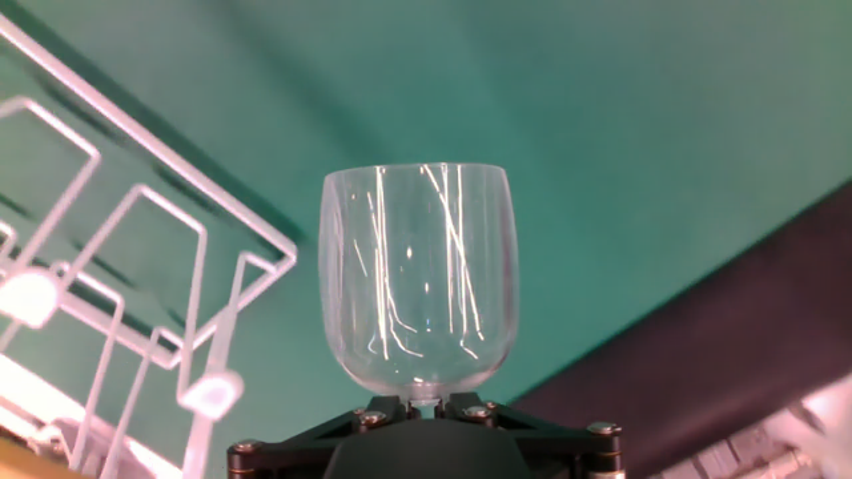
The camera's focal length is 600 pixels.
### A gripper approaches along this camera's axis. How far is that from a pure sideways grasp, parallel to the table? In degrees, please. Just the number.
58

